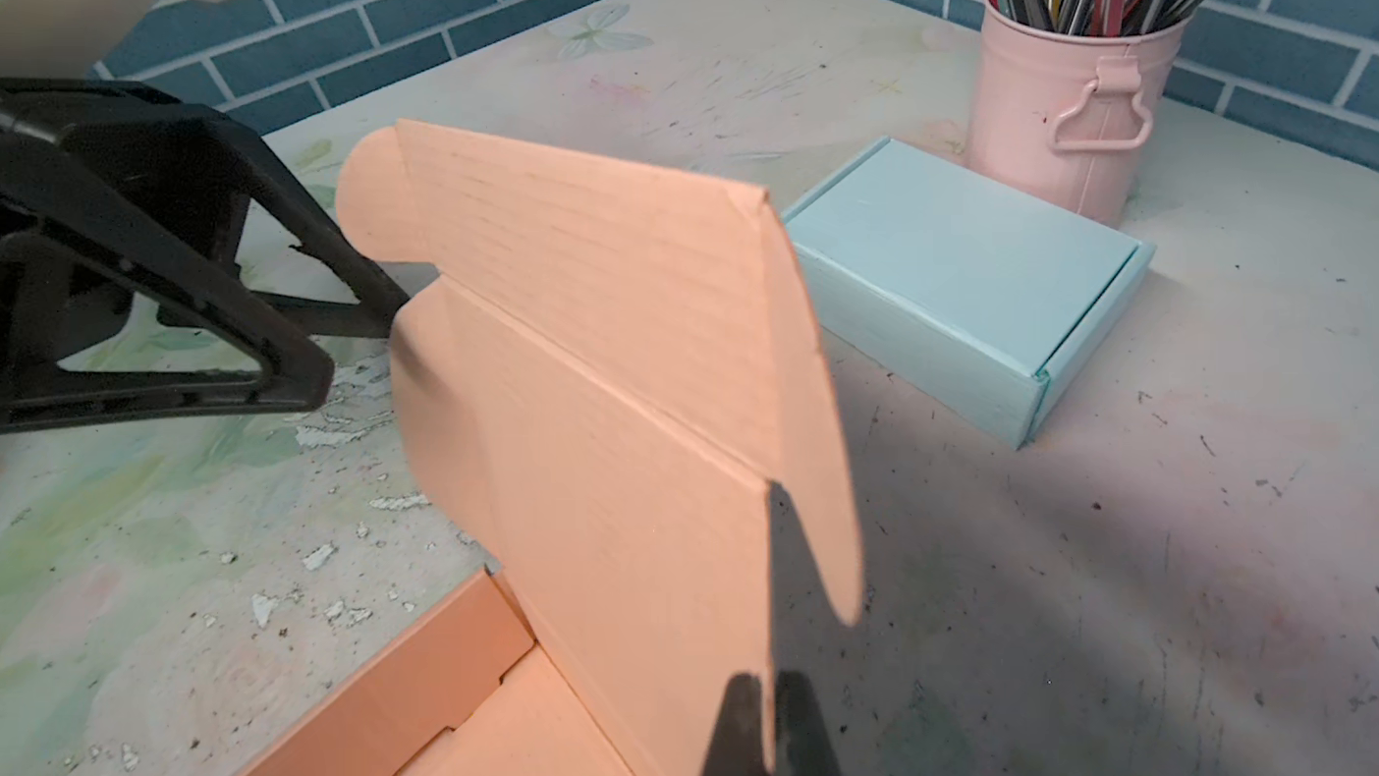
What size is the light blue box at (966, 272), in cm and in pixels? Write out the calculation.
Physical size ≈ 15.6 cm
Opposite edges: (826, 181), (1090, 352)
Apparent size = √((1090 − 826)² + (352 − 181)²) = 315 px
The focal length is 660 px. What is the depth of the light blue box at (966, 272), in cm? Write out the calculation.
Depth = focal length × physical size ÷ apparent size = 660 × 15.6 ÷ 315 = 32.7 cm
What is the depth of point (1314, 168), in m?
0.406
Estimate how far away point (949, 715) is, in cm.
22.7
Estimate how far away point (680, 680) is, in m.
0.129
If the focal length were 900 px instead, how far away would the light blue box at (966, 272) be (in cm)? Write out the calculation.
Depth = focal length × physical size ÷ apparent size = 900 × 15.6 ÷ 315 = 44.6 cm
